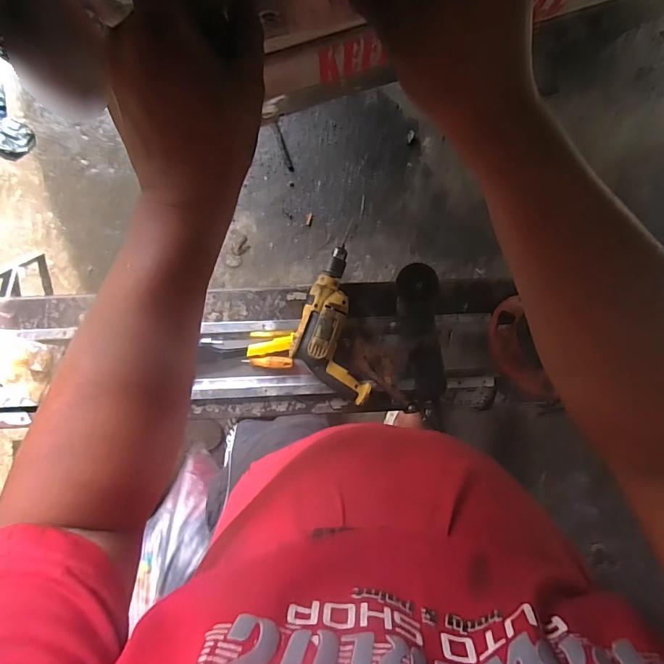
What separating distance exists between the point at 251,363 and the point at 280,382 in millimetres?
71

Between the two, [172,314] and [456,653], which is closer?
[456,653]

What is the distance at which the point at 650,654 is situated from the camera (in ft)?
0.629

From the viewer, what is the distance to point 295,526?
313mm

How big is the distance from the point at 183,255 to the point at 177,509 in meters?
0.779

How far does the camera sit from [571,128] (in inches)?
50.09

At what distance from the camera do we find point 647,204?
1.360 metres

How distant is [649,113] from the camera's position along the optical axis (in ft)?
4.226

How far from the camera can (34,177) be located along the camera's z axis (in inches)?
52.09

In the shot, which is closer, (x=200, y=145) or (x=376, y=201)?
(x=200, y=145)

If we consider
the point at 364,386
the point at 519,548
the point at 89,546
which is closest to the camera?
the point at 89,546

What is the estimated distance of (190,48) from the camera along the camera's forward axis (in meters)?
0.230

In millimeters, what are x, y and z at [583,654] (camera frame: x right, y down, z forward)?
(112, 144, 193)

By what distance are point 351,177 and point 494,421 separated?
0.870 m

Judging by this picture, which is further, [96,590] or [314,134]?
[314,134]

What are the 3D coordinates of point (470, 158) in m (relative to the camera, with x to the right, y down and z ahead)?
(0.087, -0.109, 0.271)

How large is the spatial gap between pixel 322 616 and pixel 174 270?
0.703 feet

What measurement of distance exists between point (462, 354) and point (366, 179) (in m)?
0.662

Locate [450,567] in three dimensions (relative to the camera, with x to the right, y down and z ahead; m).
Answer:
(0.074, 0.148, 0.271)

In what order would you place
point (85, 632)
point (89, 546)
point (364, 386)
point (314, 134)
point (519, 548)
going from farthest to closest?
point (314, 134) > point (364, 386) > point (519, 548) > point (89, 546) > point (85, 632)

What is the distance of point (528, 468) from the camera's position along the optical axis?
1.289 metres

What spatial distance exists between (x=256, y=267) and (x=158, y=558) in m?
0.827

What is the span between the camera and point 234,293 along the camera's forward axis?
2.852ft
